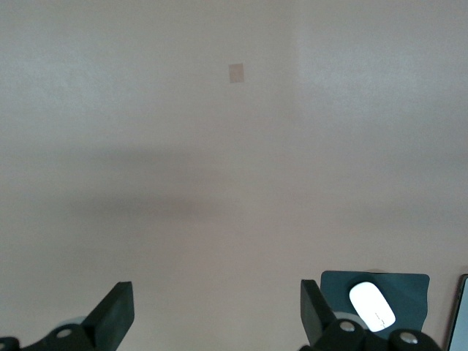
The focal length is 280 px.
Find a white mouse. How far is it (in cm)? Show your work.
Location: (371, 305)
Edges: (357, 284), (385, 328)
Size in the image = sqrt((385 - 357)^2 + (328 - 284)^2) = 52 px
Actual size: about 10.2 cm
Distance from the camera = focal length * actual size / size in the image = 280 * 10.2 / 52 = 54.9 cm
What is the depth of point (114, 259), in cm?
55.6
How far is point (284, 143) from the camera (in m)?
0.490
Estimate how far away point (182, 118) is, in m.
0.487
